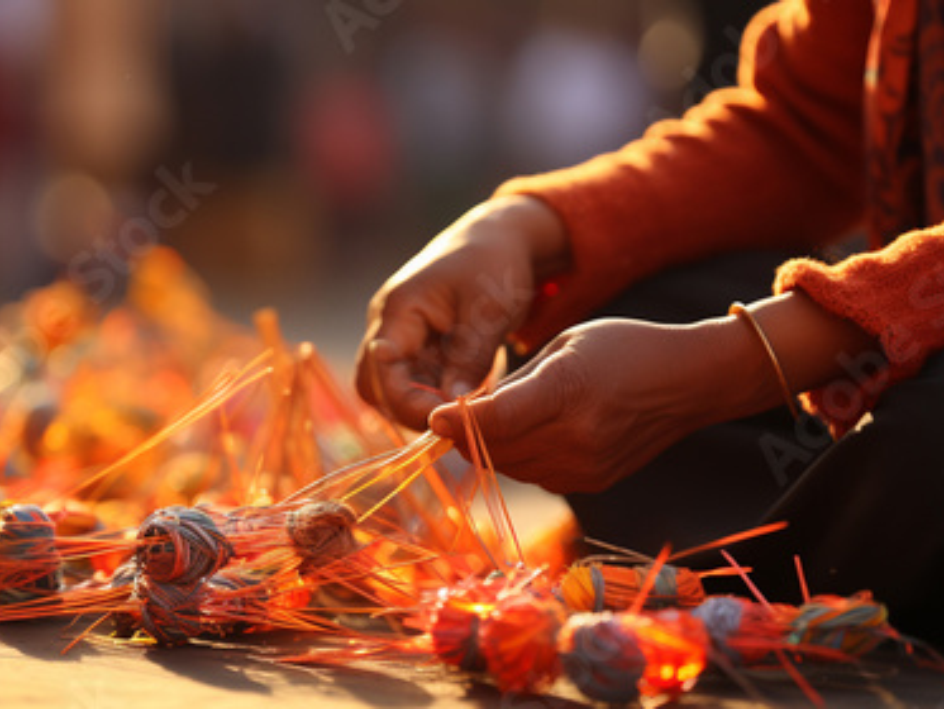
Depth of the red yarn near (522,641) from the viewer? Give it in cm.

67.3 centimetres

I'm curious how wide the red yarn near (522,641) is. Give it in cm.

3.2 centimetres

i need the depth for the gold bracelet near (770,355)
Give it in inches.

29.4 inches

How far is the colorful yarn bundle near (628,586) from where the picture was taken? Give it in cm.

74.2 centimetres

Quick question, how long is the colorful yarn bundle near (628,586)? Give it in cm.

5.1 centimetres

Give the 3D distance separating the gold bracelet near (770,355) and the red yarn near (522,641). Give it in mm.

150 millimetres

